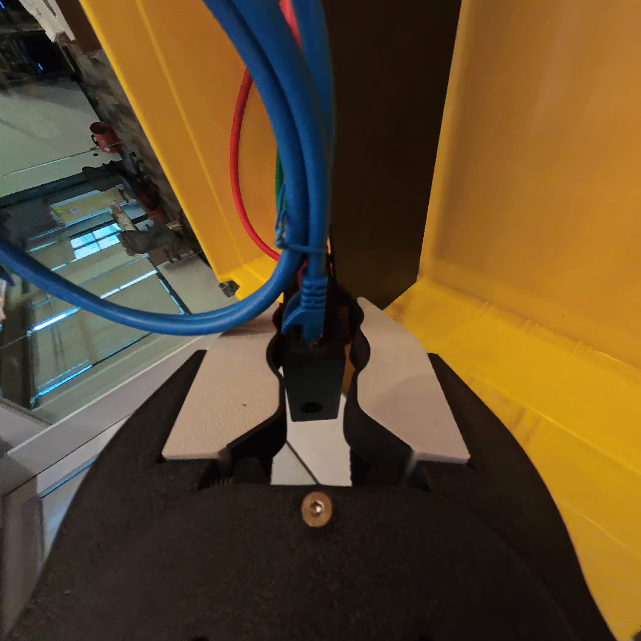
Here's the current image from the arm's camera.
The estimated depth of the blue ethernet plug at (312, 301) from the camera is 88mm.
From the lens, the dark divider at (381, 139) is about 108mm away.
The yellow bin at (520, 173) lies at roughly 117mm from the camera.
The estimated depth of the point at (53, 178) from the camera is 4956mm.
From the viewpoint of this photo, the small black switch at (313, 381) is 108mm away.
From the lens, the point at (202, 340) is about 3058mm away.
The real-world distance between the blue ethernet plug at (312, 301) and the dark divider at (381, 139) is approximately 75mm.
